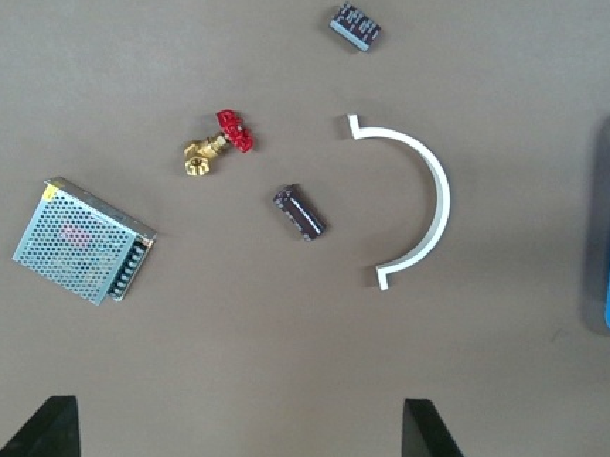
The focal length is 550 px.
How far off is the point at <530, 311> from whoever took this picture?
661 millimeters.

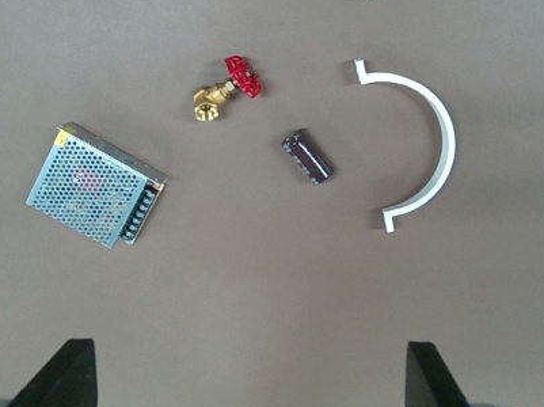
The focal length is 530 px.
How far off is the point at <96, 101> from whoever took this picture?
599 millimeters.

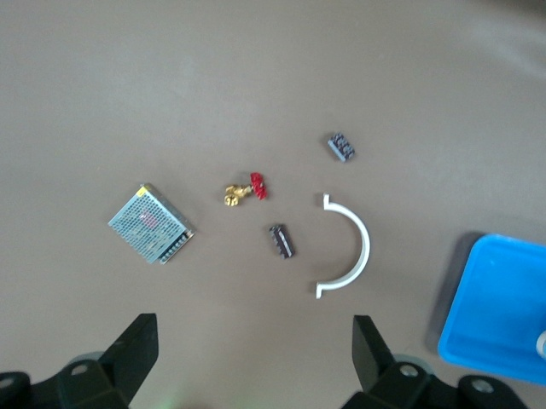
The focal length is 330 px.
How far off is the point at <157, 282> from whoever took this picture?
660 millimeters.

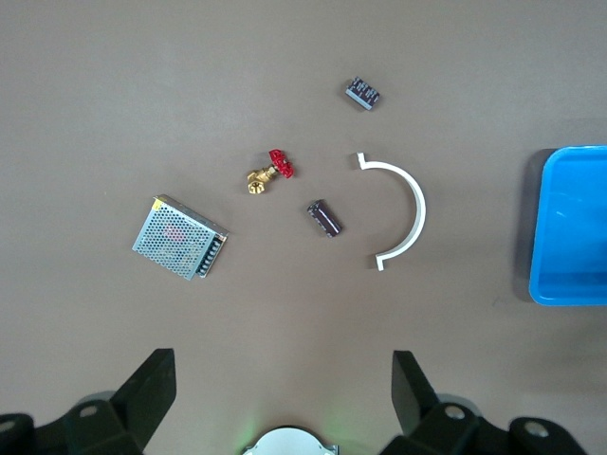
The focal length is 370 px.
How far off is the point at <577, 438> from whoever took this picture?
712 millimeters.

